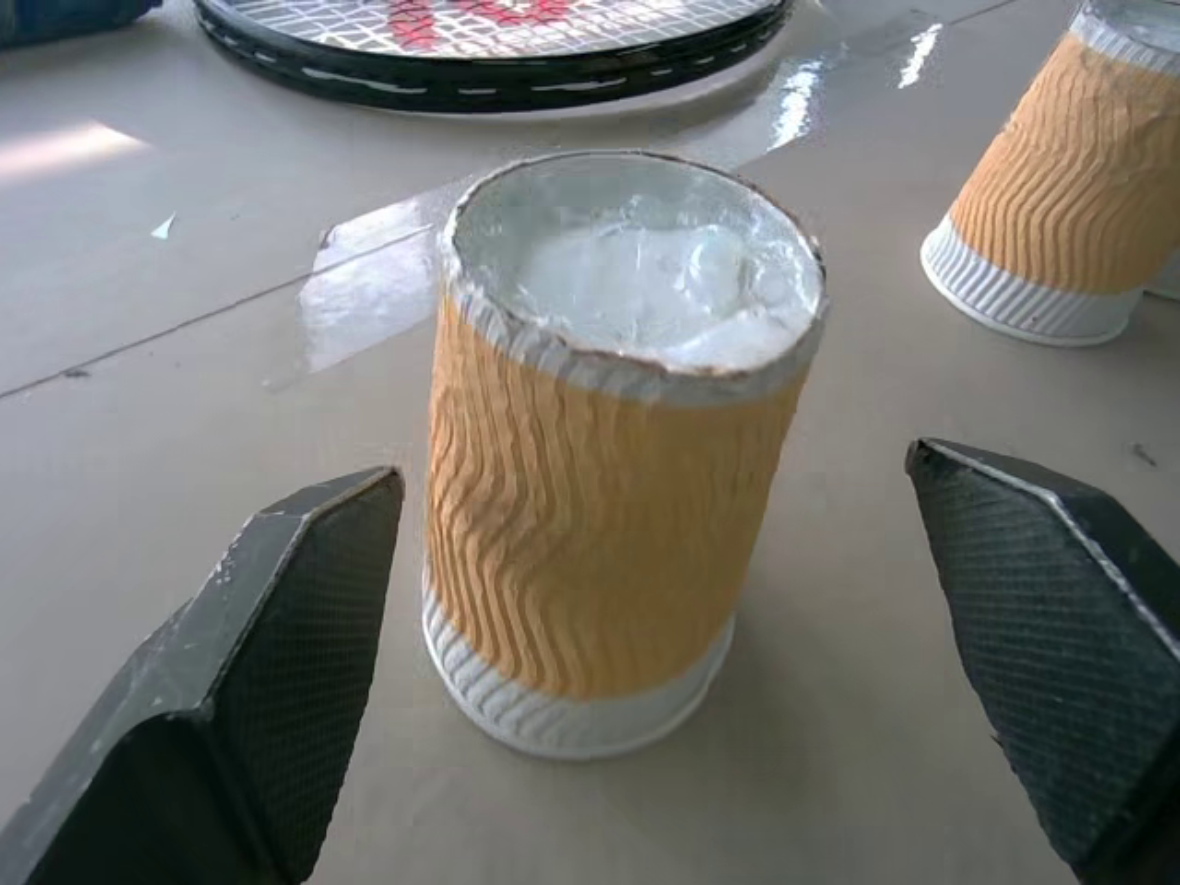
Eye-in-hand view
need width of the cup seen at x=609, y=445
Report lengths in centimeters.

My estimate is 5.2 centimeters.

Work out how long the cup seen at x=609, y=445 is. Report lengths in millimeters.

It's 100 millimeters long.

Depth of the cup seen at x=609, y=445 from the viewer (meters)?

Roughly 0.091 meters.

